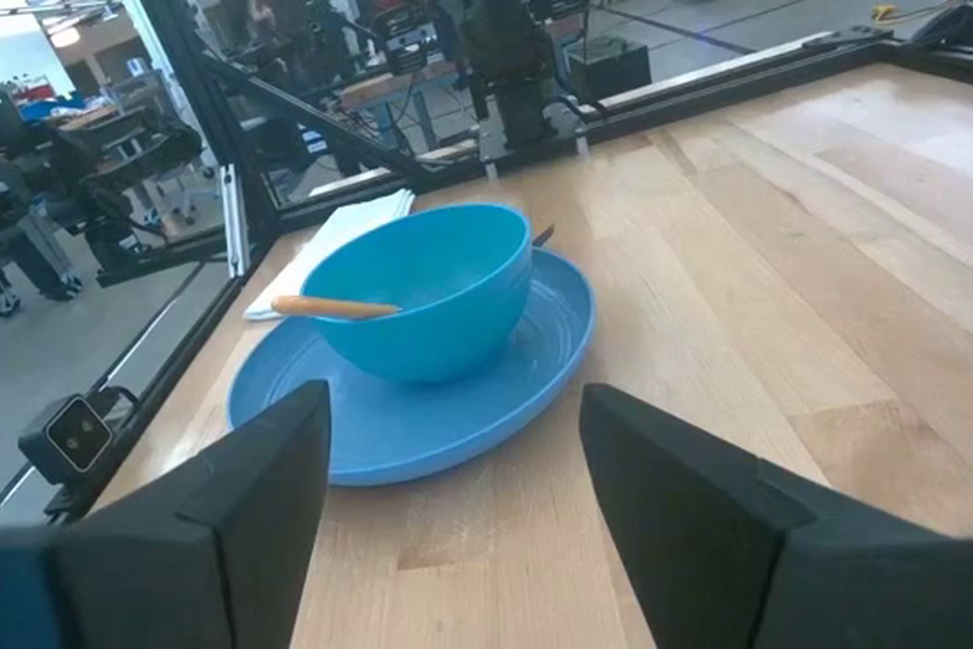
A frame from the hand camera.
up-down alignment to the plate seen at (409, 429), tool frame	down: 124 millimetres
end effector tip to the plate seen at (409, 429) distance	242 millimetres
